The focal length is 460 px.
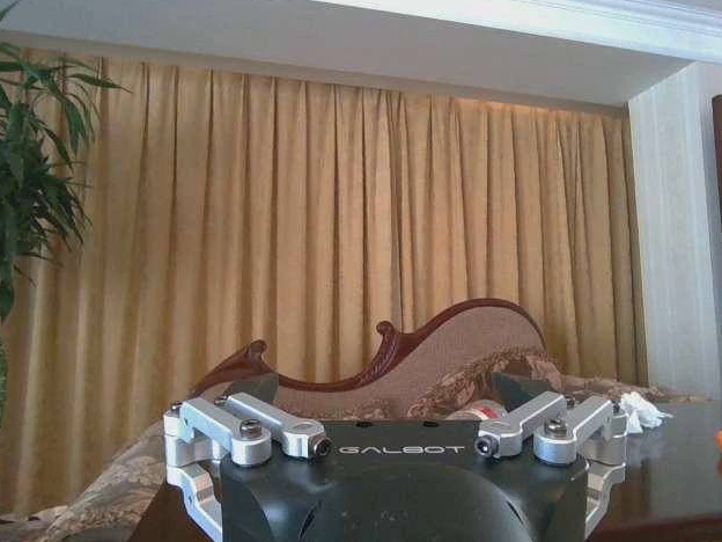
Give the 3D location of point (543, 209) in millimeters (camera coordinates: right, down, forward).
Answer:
(1179, -401, 2941)

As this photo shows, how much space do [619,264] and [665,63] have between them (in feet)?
4.028

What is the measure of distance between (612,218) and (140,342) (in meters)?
2.945

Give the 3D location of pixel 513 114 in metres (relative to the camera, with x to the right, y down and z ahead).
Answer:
(0.983, -1.014, 2.940)

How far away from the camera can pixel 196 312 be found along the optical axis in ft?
7.750

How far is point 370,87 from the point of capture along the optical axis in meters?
2.695

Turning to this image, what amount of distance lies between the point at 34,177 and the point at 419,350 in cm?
164.8

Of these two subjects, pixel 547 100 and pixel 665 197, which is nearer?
pixel 665 197

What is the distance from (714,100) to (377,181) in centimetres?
166.0

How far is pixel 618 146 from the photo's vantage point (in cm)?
307.1

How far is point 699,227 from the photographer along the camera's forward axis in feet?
7.190

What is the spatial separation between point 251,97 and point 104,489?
2.104m

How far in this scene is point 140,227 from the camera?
233.7 cm

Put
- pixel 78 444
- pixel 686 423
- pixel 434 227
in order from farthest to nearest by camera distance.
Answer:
pixel 434 227 > pixel 78 444 > pixel 686 423

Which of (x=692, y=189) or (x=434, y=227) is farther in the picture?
(x=434, y=227)

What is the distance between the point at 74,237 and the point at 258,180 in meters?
0.952

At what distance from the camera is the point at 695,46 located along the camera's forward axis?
224.6 centimetres

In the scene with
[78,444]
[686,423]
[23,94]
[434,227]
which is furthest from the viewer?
[434,227]

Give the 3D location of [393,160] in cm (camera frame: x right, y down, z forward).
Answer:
(19.5, -65.5, 270.7)

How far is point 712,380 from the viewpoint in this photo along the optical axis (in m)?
2.104

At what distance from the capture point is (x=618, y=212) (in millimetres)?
2991

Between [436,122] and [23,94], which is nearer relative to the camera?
[23,94]

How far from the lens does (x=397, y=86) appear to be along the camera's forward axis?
269.7 cm
